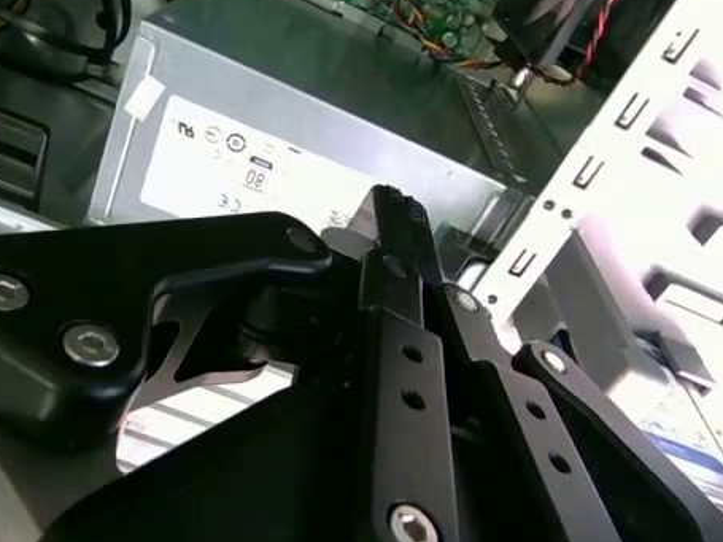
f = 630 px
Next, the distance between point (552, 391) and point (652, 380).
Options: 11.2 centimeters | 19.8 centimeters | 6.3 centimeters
19.8 centimeters

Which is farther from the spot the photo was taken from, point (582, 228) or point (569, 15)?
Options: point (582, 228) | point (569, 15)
point (582, 228)

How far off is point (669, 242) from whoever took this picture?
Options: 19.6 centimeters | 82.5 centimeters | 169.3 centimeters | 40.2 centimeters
40.2 centimeters

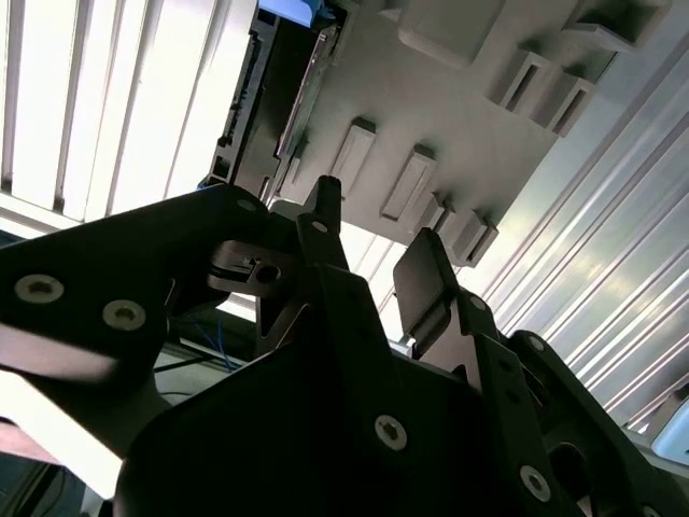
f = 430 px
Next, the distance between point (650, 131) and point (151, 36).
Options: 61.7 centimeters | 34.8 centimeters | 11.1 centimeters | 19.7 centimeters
34.8 centimeters

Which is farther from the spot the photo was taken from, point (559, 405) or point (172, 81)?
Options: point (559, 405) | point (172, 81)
point (172, 81)

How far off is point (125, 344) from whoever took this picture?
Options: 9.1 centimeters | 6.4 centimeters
6.4 centimeters

